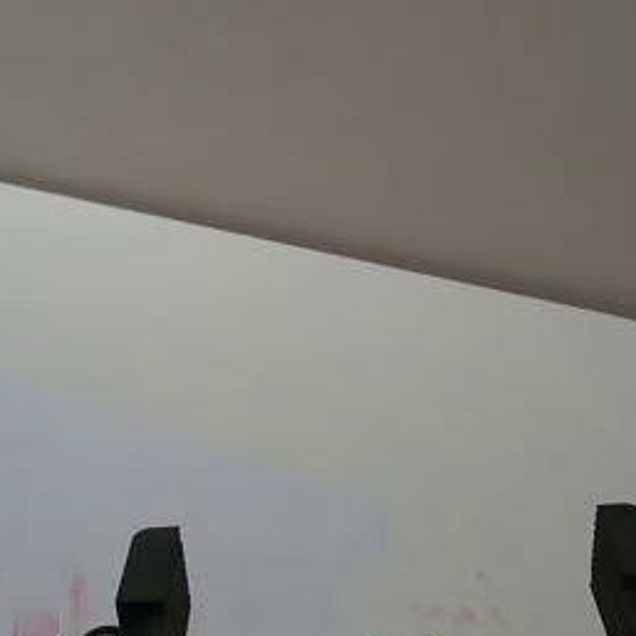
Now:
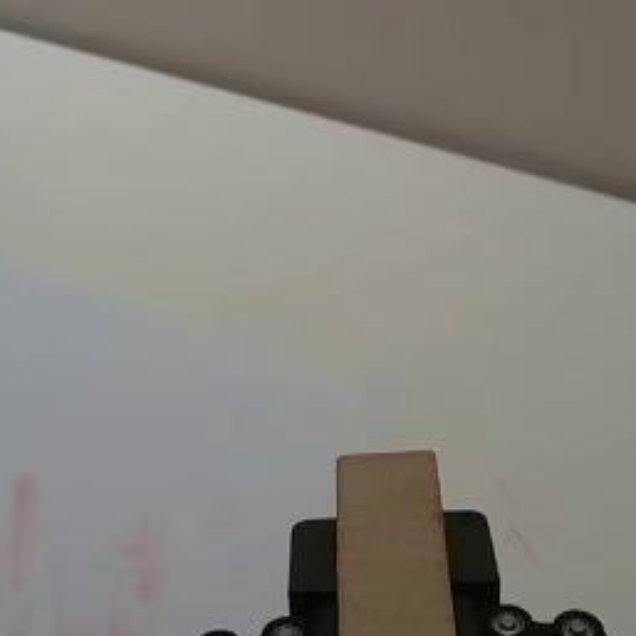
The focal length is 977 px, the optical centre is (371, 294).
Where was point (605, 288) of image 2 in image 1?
[549, 386]
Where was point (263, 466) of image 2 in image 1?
[274, 553]
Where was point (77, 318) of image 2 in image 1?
[111, 438]
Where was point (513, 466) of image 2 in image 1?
[479, 541]
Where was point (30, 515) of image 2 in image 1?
[87, 605]
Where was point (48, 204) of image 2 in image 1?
[78, 341]
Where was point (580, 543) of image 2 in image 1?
[536, 601]
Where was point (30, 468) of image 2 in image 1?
[84, 566]
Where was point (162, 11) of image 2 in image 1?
[161, 163]
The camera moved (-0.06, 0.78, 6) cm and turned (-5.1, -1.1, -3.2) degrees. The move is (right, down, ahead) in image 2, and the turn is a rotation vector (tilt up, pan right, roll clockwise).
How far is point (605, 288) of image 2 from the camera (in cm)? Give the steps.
In image 1: (549, 386)
Lens distortion: small
Corrected for the turn = (549, 386) rotated by (5.1, 1.1, 3.2) degrees = (565, 309)
Disparity in x = 565 - 605 = -40 px
Pixels from centre = 565 - 371 = 194 px
Depth = (focal length * move right - pixels from centre * move ahead) / disparity = (977 * (-0.06) - 194 * 6) / (-40) = (-58.62 - 1164) / (-40) = -1222.62 / (-40) = 30.6 cm
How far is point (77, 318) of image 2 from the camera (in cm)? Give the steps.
In image 1: (111, 438)
Lens distortion: small
Corrected for the turn = (111, 438) rotated by (5.1, 1.1, 3.2) degrees = (128, 336)
Disparity in x = 128 - 77 = 51 px
Pixels from centre = 128 - 371 = -243 px
Depth = (focal length * move right - pixels from centre * move ahead) / disparity = (977 * (-0.06) - (-243) * 6) / 51 = (-58.62 - (-1458)) / 51 = 1399.38 / 51 = 27.4 cm
